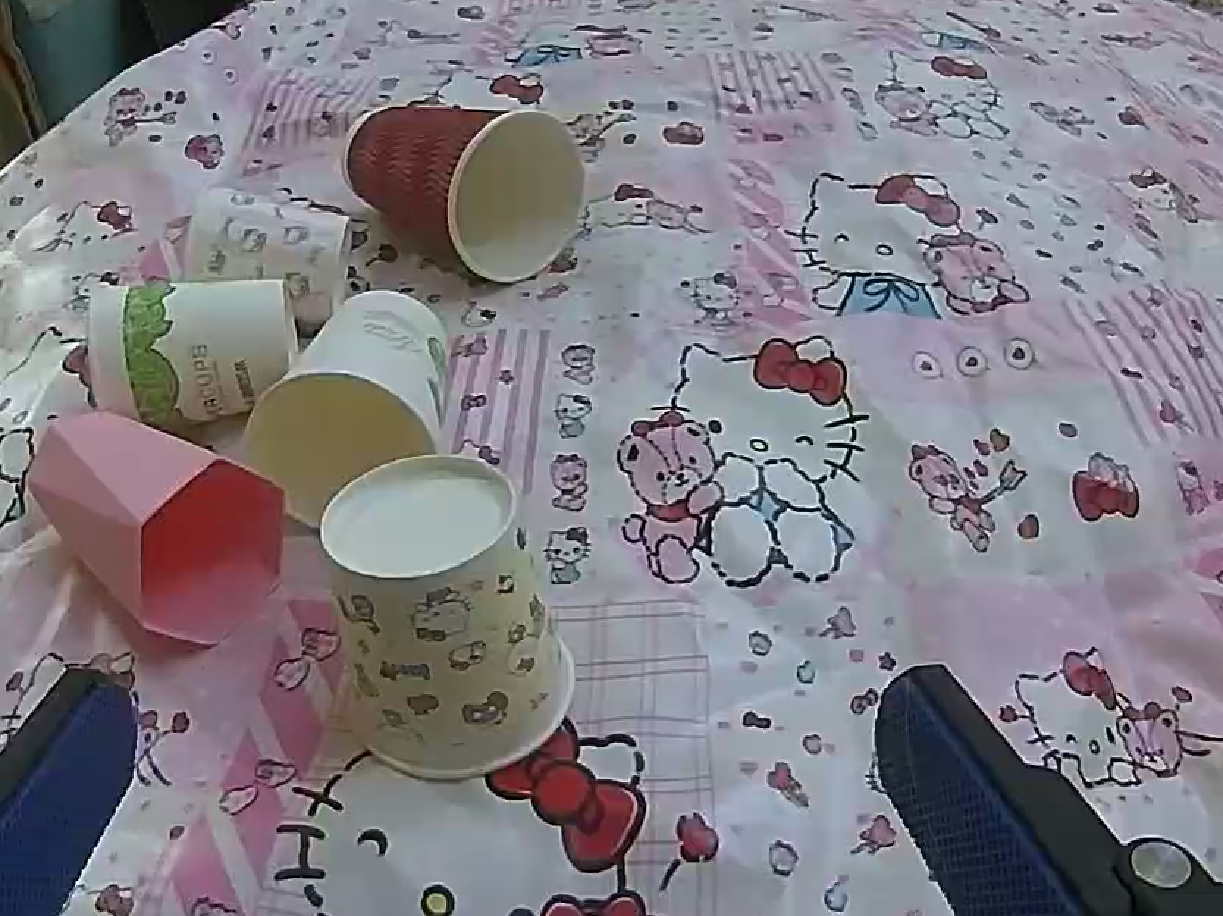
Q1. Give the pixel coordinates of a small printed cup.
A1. (266,244)

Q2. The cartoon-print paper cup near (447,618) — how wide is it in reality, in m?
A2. Width-wise, the cartoon-print paper cup near (447,618) comes in at 0.056 m.

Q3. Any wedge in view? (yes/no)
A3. no

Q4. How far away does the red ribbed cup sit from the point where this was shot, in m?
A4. The red ribbed cup lies at roughly 0.409 m from the camera.

